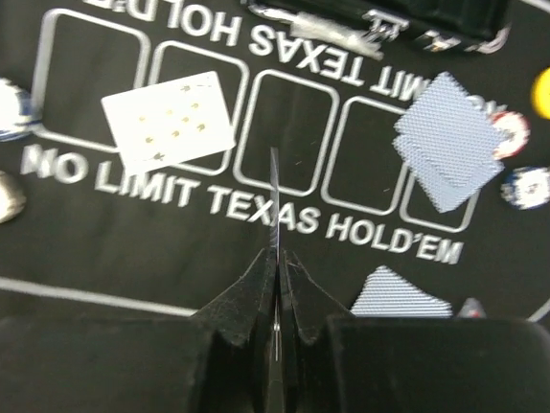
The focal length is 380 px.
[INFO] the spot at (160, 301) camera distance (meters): 0.329
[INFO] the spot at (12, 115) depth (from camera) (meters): 0.268
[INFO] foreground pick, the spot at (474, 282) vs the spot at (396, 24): spot at (396, 24)
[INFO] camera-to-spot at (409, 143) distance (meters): 0.335
